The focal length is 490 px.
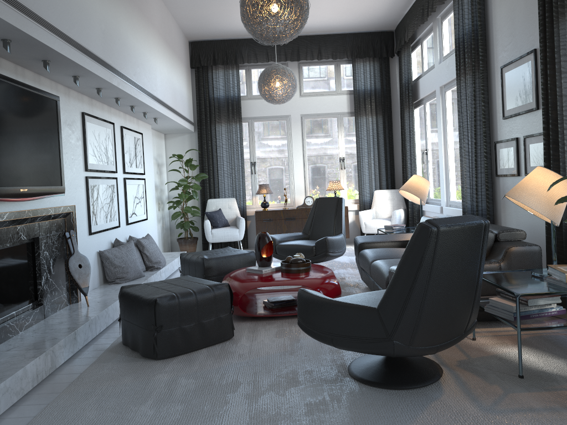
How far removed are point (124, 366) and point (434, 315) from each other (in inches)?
69.4

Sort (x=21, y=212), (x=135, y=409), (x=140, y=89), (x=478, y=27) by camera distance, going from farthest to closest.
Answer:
(x=140, y=89) > (x=478, y=27) > (x=21, y=212) > (x=135, y=409)

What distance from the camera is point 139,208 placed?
5.83 m

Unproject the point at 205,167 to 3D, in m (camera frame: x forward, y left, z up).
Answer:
(7.66, 1.22, 0.39)

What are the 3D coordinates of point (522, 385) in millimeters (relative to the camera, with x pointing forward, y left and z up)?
(2275, -1111, -896)

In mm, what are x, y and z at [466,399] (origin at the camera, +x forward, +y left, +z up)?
(2168, -809, -915)

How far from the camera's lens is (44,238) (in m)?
3.45

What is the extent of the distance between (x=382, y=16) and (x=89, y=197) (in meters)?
4.83

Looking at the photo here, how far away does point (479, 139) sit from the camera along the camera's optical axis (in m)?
4.69

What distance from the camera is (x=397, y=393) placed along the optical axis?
227 centimetres

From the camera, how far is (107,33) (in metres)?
3.93

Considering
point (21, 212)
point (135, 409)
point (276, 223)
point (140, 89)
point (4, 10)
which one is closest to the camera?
point (135, 409)

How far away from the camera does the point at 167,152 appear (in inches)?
308

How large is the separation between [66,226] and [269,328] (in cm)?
178

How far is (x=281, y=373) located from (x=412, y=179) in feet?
10.6

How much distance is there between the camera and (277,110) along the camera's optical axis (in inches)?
308

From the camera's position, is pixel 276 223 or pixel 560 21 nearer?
pixel 560 21

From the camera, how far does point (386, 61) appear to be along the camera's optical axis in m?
7.71

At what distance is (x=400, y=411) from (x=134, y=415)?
1172 millimetres

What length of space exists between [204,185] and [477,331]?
17.5 ft

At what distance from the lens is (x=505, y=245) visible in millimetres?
3139

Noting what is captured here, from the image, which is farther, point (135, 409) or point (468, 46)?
point (468, 46)

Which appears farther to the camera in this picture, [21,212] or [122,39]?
[122,39]
